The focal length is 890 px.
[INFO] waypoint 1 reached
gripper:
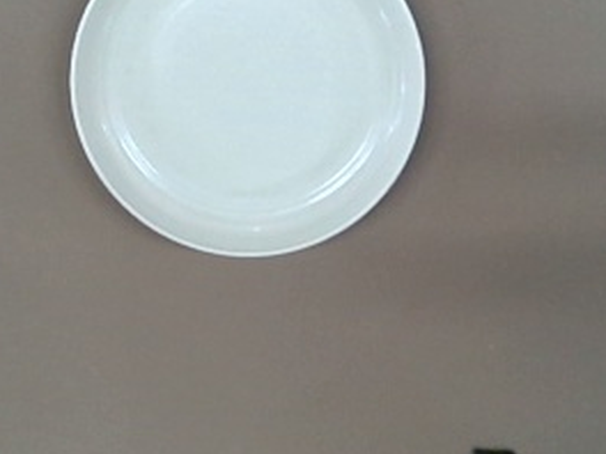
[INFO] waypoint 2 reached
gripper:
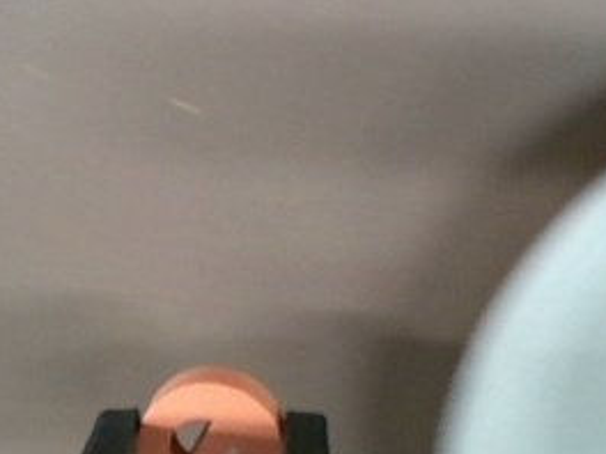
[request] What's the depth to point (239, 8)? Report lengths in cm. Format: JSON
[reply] {"estimate_cm": 18.7}
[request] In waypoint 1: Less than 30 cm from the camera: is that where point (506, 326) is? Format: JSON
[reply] {"estimate": false}
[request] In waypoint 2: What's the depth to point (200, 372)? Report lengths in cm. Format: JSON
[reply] {"estimate_cm": 15.6}
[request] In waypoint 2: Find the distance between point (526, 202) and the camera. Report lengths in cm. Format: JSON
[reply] {"estimate_cm": 20.3}
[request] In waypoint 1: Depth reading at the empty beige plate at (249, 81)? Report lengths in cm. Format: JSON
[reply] {"estimate_cm": 51.0}
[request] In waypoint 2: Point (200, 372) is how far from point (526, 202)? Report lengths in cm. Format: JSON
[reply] {"estimate_cm": 8.8}
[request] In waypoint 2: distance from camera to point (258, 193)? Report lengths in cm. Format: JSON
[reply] {"estimate_cm": 20.0}
